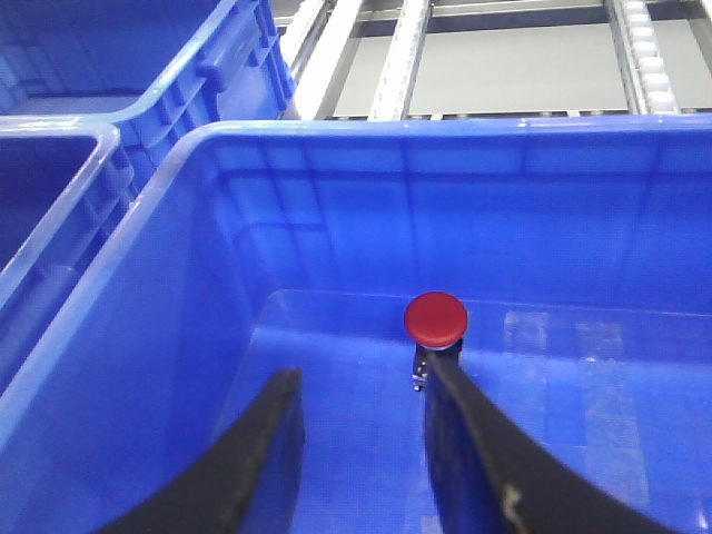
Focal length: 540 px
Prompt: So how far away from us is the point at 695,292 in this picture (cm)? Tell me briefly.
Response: Looking through the camera, the point at 695,292 is about 35.5 cm away.

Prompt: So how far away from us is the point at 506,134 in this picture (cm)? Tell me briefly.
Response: Looking through the camera, the point at 506,134 is about 29.8 cm away.

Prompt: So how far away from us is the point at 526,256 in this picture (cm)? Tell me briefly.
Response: Looking through the camera, the point at 526,256 is about 36.2 cm away.

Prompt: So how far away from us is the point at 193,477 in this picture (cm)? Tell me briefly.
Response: Looking through the camera, the point at 193,477 is about 7.6 cm away.

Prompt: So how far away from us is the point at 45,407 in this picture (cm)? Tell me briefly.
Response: Looking through the camera, the point at 45,407 is about 23.5 cm away.

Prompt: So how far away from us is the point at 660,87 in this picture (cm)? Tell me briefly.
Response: Looking through the camera, the point at 660,87 is about 56.3 cm away.

